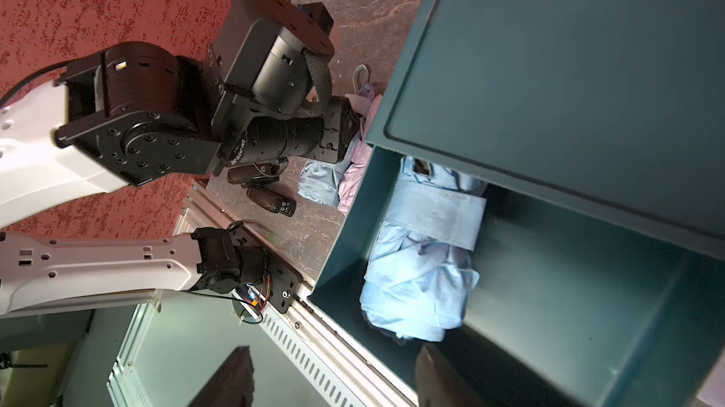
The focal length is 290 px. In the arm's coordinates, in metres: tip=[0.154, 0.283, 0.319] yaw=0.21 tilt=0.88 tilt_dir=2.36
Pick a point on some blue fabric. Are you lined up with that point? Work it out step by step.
Blue fabric: at (420, 273)
Spot straight below the gripper: (425, 322)
Error right in the picture: about 0.001 m
Error up in the picture: about 0.028 m
Picture right, in the arm's axes = (cos(yaw), sin(yaw)) = (cos(0.21), sin(0.21)) = (0.978, 0.208)
Picture up, in the arm's axes = (-sin(yaw), cos(yaw)) = (-0.208, 0.978)
Move = error right * picture right + error up * picture up = 0.001 * (0.978, 0.208) + 0.028 * (-0.208, 0.978) = (-0.005, 0.028) m
Goal = tip + move = (0.154, 0.283) + (-0.005, 0.028) = (0.149, 0.311) m
Distance to move = sqrt((-0.005)^2 + 0.028^2) = 0.028 m
Lined up (within 0.02 m)? 0.028 >= 0.02, so no
